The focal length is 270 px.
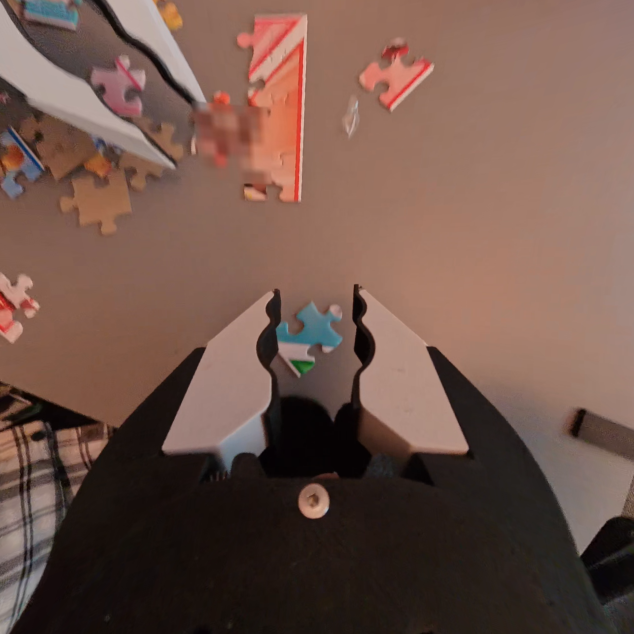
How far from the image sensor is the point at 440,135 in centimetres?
17.7

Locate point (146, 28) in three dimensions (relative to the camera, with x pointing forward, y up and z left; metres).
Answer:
(0.129, 0.140, 0.083)

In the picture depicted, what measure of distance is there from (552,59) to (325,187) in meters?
0.170

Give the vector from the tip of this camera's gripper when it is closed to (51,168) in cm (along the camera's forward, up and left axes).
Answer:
(3.8, 9.1, 19.0)

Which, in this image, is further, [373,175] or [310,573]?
[373,175]

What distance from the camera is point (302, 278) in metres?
0.178

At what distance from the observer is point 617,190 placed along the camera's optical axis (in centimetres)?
16.9

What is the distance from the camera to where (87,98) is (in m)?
0.130

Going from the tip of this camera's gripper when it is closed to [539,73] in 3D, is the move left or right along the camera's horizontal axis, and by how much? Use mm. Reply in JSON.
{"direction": "right", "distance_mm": 146}

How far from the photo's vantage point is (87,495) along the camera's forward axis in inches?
2.10

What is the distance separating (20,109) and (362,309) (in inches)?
11.36

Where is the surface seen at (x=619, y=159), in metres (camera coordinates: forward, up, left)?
(0.169, 0.100, -0.193)

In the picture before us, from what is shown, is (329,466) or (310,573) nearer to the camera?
(310,573)

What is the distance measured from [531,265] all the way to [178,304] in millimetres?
234

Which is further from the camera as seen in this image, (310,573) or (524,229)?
(524,229)

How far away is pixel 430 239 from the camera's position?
0.175 meters

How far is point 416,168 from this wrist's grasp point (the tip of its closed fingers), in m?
0.110

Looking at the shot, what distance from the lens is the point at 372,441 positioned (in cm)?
7.2

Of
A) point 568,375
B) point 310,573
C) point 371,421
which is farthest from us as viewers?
point 568,375

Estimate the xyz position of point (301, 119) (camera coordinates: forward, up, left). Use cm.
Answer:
(18.3, 13.6, 1.1)

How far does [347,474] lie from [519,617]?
0.469 feet

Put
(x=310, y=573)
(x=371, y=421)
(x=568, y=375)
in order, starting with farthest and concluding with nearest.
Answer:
1. (x=568, y=375)
2. (x=371, y=421)
3. (x=310, y=573)

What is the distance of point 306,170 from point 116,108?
5.73 inches

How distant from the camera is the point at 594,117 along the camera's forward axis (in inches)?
6.76

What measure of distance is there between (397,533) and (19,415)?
404 mm

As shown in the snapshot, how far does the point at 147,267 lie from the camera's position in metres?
0.184

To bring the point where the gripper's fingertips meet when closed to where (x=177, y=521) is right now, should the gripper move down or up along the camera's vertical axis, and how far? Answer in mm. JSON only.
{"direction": "down", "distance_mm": 51}
